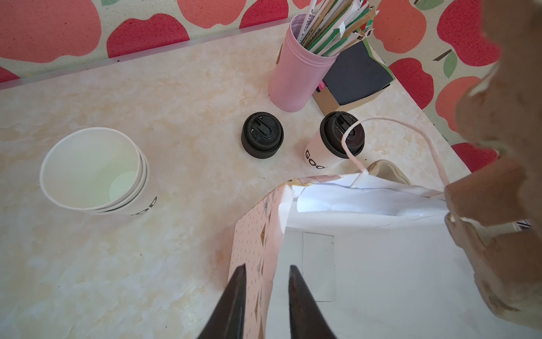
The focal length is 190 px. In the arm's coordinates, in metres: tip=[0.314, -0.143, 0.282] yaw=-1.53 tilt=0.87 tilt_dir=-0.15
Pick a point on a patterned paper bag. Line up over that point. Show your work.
Patterned paper bag: pixel (366, 264)
Spot straight below the gripper: (231, 256)
Offset right in the picture ≈ 0.203 m
Offset up in the picture ≈ -0.012 m
Picture right, in the arm's axes = (cos(yaw), sin(yaw)) = (cos(-1.53), sin(-1.53)) = (0.041, -0.999)
Picture up, in the arm's axes = (-sin(yaw), cos(yaw)) = (0.999, 0.041)
Move = offset right × picture right + offset up × picture up = 0.203 × (0.041, -0.999) + (-0.012) × (0.999, 0.041) = (-0.004, -0.203) m
Goal = tip + move = (0.314, -0.143) + (-0.004, -0.203) = (0.310, -0.346) m
Length of the move = √((-0.004)² + (-0.203)²) = 0.203 m
Lined up already (within 0.02 m)? 0.203 ≥ 0.02, so no
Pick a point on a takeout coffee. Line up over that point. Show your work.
Takeout coffee: pixel (334, 138)
Spot straight below the gripper: (231, 256)
Offset right in the picture ≈ 0.161 m
Offset up in the picture ≈ 0.178 m
Picture right, in the arm's axes = (cos(yaw), sin(yaw)) = (cos(-1.53), sin(-1.53)) = (0.041, -0.999)
Picture up, in the arm's axes = (-sin(yaw), cos(yaw)) = (0.999, 0.041)
Move = offset right × picture right + offset up × picture up = 0.161 × (0.041, -0.999) + 0.178 × (0.999, 0.041) = (0.184, -0.154) m
Goal = tip + move = (0.314, -0.143) + (0.184, -0.154) = (0.498, -0.297) m
Length of the move = √(0.184² + (-0.154)²) = 0.240 m
Lined up already (within 0.02 m)? 0.240 ≥ 0.02, so no
